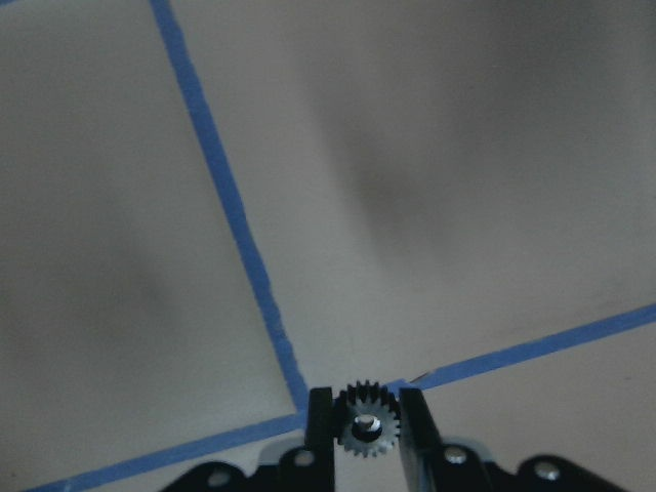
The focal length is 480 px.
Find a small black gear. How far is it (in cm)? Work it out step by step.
Location: (365, 407)
Opposite edges: (366, 380), (366, 455)
Size in the image = 455 − 380 = 75 px
True size ≈ 2.3 cm
Distance from the camera = focal length × true size / size in the image = 480 × 2.3 / 75 = 14.7 cm
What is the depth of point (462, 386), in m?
0.23
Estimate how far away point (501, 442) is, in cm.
23.9
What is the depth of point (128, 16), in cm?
19.7
